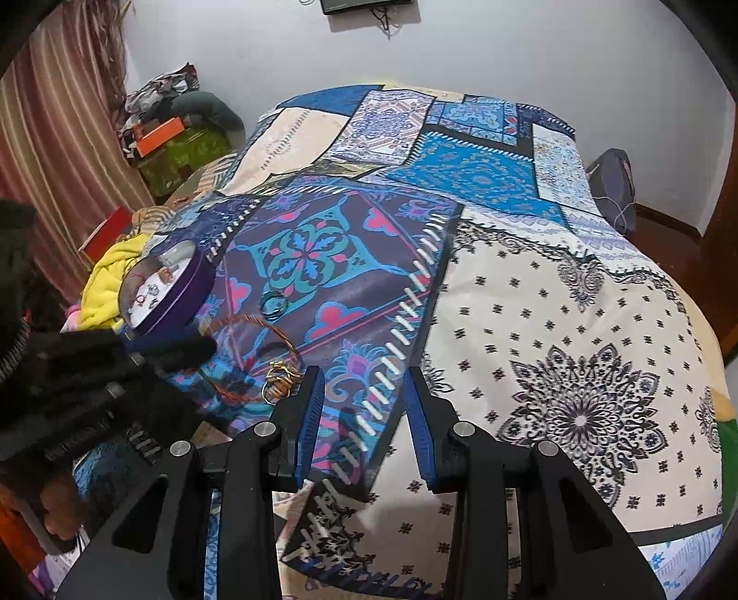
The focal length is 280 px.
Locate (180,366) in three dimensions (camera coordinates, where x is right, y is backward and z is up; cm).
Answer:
(-9.1, -12.2, -3.1)

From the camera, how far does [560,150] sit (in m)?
0.408

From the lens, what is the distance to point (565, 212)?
318mm

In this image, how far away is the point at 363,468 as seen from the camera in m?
0.127

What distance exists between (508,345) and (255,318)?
17.0cm

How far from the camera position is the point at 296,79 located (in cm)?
110.0

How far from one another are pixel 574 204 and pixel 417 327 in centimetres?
38.2

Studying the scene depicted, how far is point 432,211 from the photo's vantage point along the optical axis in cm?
22.6

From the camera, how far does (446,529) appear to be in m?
0.105

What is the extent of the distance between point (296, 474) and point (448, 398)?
104mm

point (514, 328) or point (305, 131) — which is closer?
point (514, 328)

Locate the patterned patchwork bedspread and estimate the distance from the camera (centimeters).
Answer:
(553,323), 15.6 centimeters

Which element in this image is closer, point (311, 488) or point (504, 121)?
point (311, 488)

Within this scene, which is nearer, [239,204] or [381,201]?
[381,201]

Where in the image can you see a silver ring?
[272, 305]

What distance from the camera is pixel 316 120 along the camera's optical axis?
1.762 feet

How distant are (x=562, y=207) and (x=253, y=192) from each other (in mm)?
431

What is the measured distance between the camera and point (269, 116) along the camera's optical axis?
557 mm

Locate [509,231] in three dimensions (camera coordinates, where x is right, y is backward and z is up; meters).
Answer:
(0.125, -0.208, 0.061)
